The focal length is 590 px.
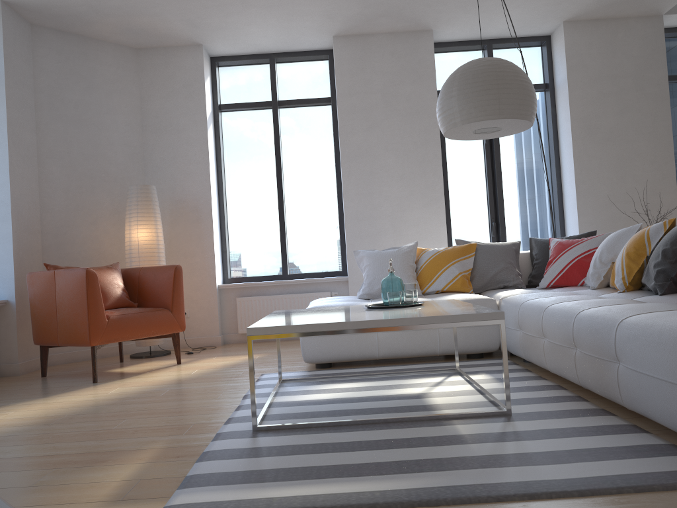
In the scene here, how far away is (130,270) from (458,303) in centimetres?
300

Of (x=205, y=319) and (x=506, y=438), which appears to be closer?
(x=506, y=438)

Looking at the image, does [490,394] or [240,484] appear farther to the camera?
[490,394]

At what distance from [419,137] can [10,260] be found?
3792 mm

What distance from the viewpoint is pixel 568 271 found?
4.29 meters

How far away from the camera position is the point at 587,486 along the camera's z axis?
5.41ft

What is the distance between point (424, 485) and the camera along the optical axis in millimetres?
1726

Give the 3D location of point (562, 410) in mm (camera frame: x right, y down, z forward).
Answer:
(946, 661, 2478)

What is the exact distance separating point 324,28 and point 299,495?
16.0 feet

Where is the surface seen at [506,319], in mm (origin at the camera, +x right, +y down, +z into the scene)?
(1076, 421, 3750)

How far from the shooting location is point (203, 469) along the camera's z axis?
200cm

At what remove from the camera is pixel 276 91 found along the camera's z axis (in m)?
6.18

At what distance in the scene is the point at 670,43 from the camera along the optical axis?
6309mm

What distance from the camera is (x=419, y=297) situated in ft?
14.6

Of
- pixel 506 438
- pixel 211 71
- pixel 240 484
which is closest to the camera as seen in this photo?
pixel 240 484

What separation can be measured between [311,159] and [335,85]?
81 cm

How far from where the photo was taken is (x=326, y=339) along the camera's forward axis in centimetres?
392

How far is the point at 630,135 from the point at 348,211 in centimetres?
290

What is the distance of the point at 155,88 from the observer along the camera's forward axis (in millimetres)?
5836

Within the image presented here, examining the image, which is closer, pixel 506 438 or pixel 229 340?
pixel 506 438

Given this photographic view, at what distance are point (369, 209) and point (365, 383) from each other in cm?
275

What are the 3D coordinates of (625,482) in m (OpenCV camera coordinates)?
(0.81, 0.65, 1.66)

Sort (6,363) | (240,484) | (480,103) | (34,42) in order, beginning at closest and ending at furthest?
(240,484)
(480,103)
(6,363)
(34,42)
